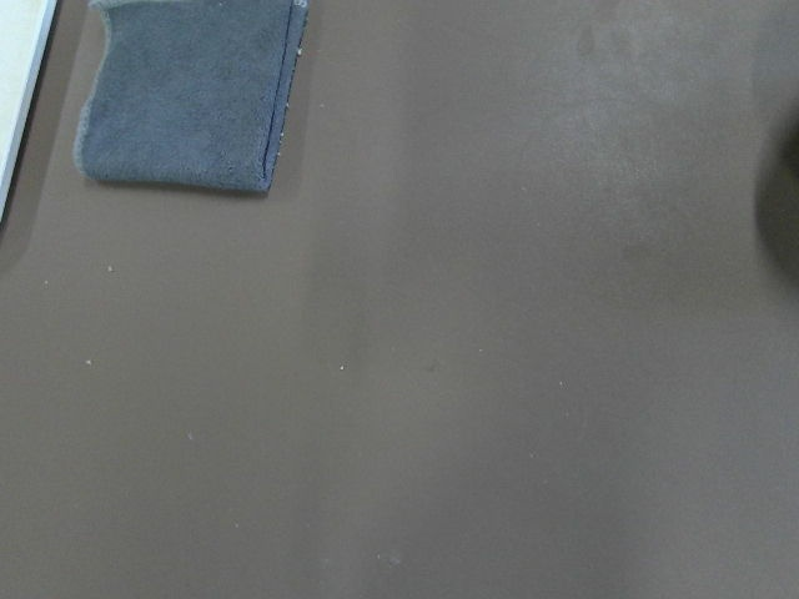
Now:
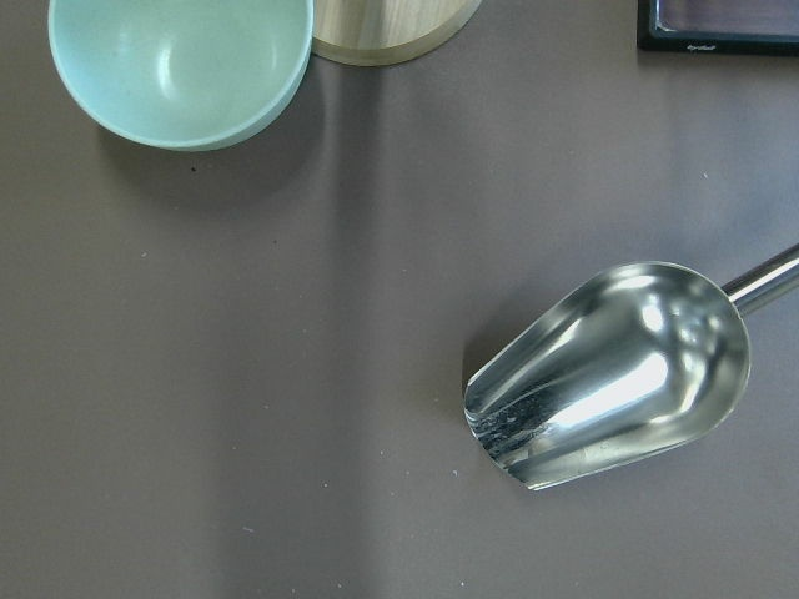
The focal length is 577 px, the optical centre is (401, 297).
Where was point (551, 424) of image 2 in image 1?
out of view
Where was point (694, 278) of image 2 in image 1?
out of view
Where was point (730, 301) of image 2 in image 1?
out of view
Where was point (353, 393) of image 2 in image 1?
out of view
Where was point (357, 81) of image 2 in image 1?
out of view
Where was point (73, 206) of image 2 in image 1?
[721, 330]
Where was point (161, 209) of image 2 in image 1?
out of view
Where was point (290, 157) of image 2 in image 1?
out of view
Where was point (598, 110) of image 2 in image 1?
out of view
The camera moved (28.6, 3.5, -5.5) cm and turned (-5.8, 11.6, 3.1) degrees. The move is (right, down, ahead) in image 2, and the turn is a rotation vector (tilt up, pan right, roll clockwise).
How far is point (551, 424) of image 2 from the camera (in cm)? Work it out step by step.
Match in image 1: out of view, so can't triangulate
Estimated depth ~ 30.9 cm
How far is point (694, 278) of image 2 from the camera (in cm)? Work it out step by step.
Match in image 1: out of view, so can't triangulate
Estimated depth ~ 28.8 cm
